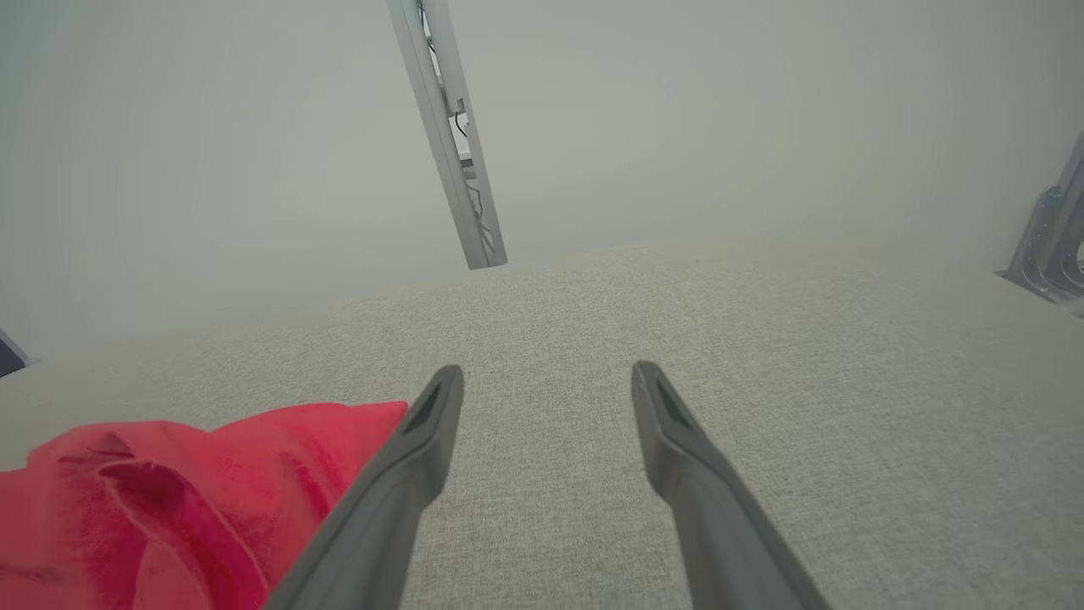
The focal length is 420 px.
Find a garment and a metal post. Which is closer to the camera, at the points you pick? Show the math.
Garment: pixel (168, 499), depth ≈ 12.3 cm
Metal post: pixel (450, 136), depth ≈ 62.6 cm
Depths: 12.3 < 62.6
Closer to the camera: garment
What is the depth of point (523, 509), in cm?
18.2
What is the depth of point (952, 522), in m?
0.15
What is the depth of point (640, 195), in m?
0.67
